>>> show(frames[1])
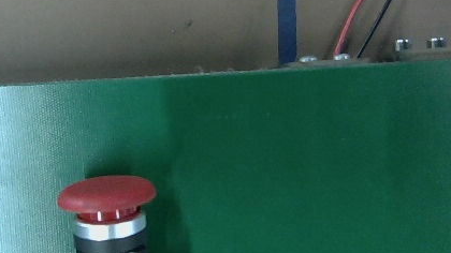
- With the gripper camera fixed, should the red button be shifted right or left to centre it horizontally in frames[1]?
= right
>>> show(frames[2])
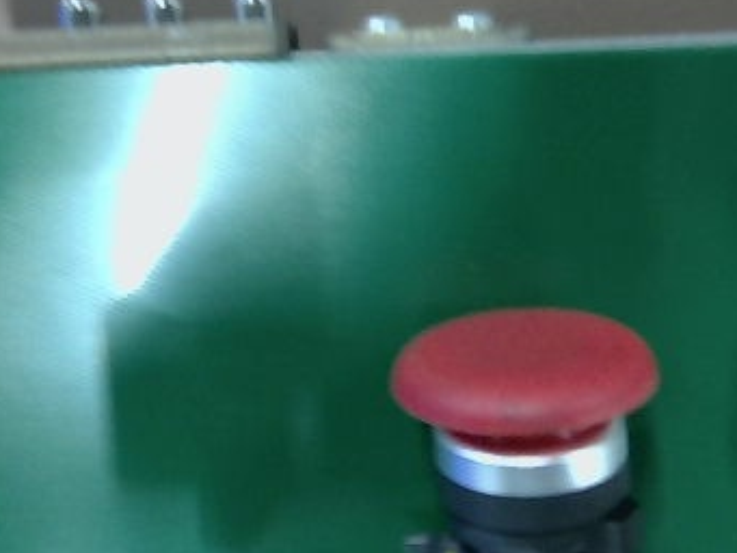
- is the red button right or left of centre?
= right
